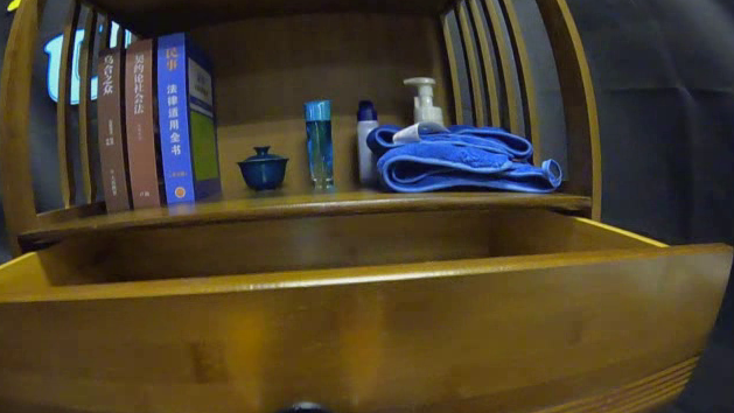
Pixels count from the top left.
At what distance from the camera does the small blue lidded cup at (263, 168) appear? Answer in metres. Answer: 0.497 meters
Tell me the distance from the viewpoint to pixel (551, 225). Answer in metres. Answer: 0.329 meters
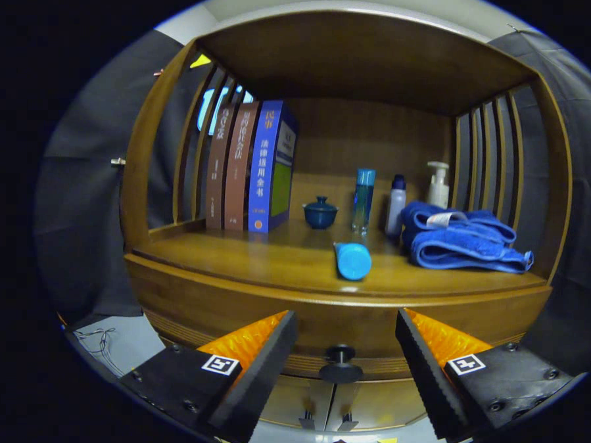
At what distance from the camera does the pump bottle at (438, 186) appear? Answer in metres. Answer: 0.360 meters
Tell me the distance from the viewpoint to the tall blue bottle at (364, 198). Answer in metres. Answer: 0.390 meters
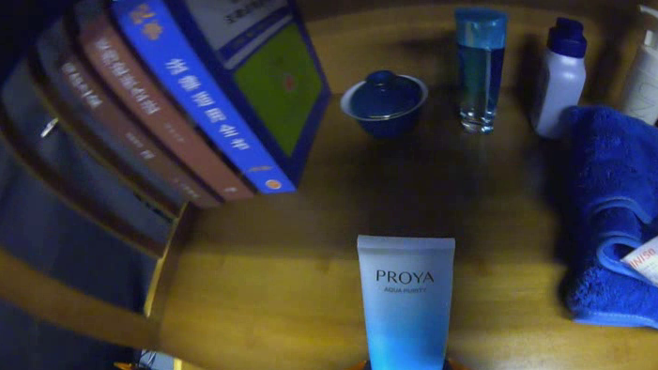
At what distance from the camera does the tube at (406, 335) appear? Answer in metres. Answer: 0.097 meters
Tell me the distance from the viewpoint to the white bottle at (559, 78). Answer in metres. Answer: 0.173 meters
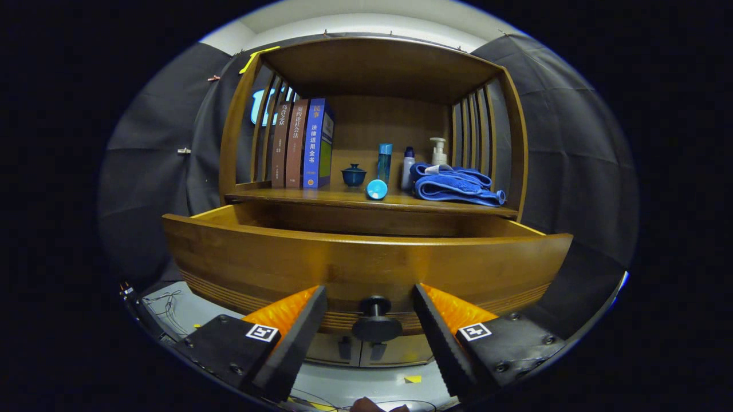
At what distance from the camera does the dark round knob at (376, 321) appear? Answer in metres. Answer: 0.106 meters
Tell me the distance from the viewpoint to the tall blue bottle at (383, 161). Answer in metres. Answer: 0.486 meters
